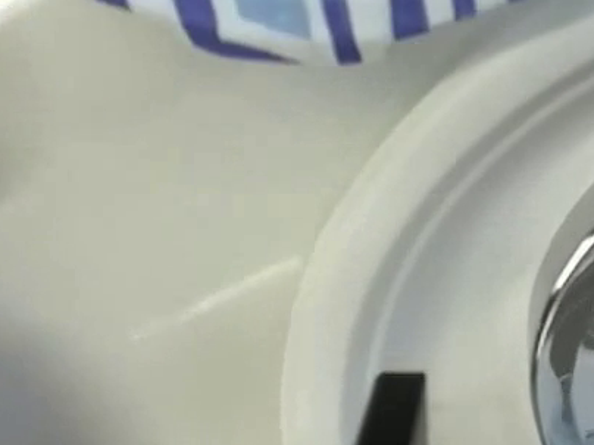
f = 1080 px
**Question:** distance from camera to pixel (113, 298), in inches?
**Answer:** Approx. 9.8in.

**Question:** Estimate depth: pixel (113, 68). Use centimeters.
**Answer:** Approx. 22.3cm.

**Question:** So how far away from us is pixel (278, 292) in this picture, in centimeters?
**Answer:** Approx. 24.4cm.

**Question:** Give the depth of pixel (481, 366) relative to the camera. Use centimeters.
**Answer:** Approx. 24.4cm.

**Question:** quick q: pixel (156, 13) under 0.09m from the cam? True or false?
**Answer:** False.

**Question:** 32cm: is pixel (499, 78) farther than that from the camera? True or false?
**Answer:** False.

